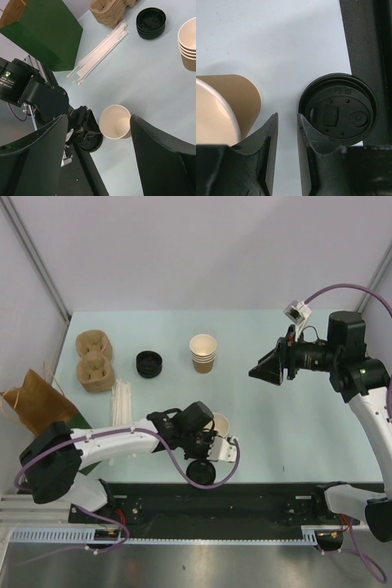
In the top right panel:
(1) From the camera, how far is the black rail near <385, 61>? Report lengths in millimeters.
Solution: 169
(2) From the camera, how far is the bare bench near <259, 41>? Report lengths in millimeters.
Solution: 179
(3) From the camera, how far is the surface at <311, 133>? Report lengths in millimeters.
Solution: 98
(4) From the camera, how far is the black lid near <338, 110>? Report lengths in millimeters.
Solution: 168
(5) From the camera, how far is the surface at <232, 28>? Report lengths in millimeters.
Solution: 180
(6) From the camera, how far is the surface at <339, 136>? Report lengths in millimeters.
Solution: 176
(7) the surface at <266, 16> further than 410 millimeters from cam
Return a boolean.
Solution: false
